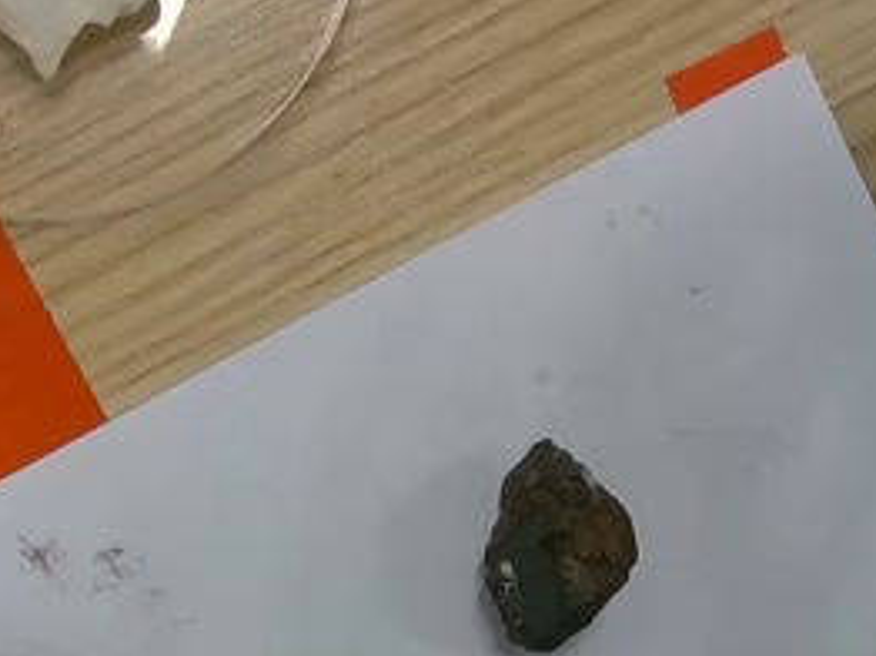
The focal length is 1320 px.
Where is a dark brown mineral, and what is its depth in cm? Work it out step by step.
Pixel: (560, 553)
Endpoints: (496, 600), (607, 489)
Apparent size = √((607 - 496)² + (600 - 489)²) = 157 px
Physical size ≈ 2.2 cm
Depth = focal length · physical size / apparent size = 1320 · 2.2 / 157 = 18.5 cm
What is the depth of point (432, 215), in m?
0.194
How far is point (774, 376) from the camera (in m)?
0.202
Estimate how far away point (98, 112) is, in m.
0.187
